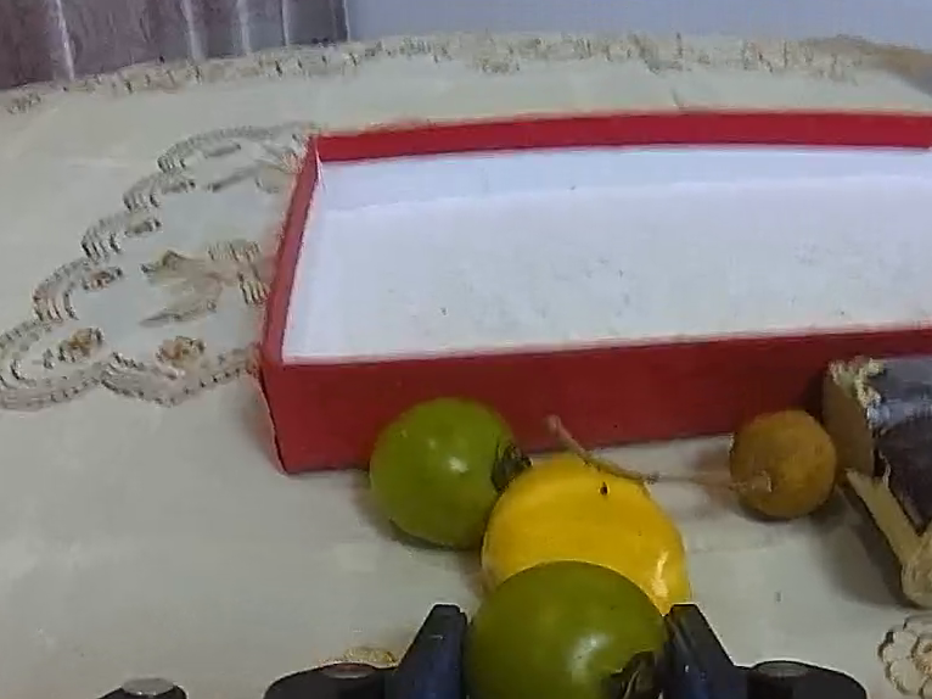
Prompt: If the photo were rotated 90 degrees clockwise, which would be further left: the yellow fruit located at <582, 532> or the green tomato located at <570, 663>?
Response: the green tomato

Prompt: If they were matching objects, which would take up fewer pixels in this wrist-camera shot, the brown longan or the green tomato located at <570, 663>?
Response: the brown longan

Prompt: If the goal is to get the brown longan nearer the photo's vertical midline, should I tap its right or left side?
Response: right

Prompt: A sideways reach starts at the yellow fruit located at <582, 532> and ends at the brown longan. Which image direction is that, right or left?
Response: right

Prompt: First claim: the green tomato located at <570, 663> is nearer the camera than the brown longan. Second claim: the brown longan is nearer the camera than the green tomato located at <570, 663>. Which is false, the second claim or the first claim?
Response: the second claim

